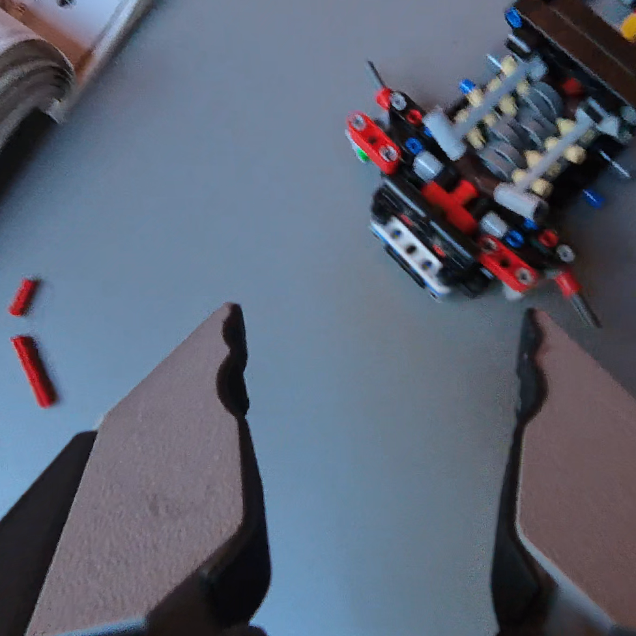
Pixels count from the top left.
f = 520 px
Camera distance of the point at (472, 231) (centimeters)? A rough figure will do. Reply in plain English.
In this image, the depth of the point at (472, 231) is roughly 18 centimeters.
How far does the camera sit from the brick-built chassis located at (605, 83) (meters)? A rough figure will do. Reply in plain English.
The camera is separated from the brick-built chassis located at (605, 83) by 0.16 meters.
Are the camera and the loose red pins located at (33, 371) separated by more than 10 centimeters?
yes
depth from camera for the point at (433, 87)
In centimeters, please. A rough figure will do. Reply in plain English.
The point at (433, 87) appears at a camera distance of 22 centimeters.
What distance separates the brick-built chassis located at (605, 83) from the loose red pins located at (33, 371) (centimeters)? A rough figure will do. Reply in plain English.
The straight-line distance between the brick-built chassis located at (605, 83) and the loose red pins located at (33, 371) is 23 centimeters.
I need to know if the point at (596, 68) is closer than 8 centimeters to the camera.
no
